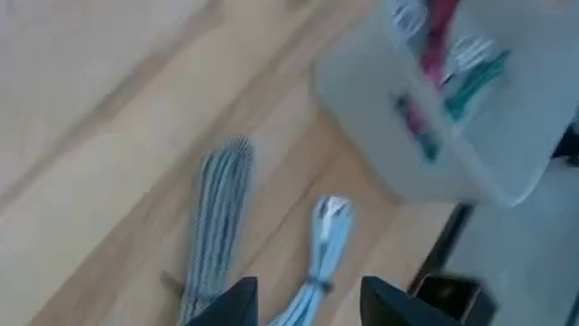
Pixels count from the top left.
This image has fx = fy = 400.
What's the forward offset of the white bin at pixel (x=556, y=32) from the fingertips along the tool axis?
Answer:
Approx. 24.0 cm.
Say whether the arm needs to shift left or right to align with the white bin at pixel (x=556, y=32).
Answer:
From what I can see, right.
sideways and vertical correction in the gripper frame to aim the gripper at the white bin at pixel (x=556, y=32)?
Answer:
Go 20.9 cm right and 8.8 cm up.
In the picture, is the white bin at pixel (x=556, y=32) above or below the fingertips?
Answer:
The white bin at pixel (x=556, y=32) appears above the fingertips in the picture.
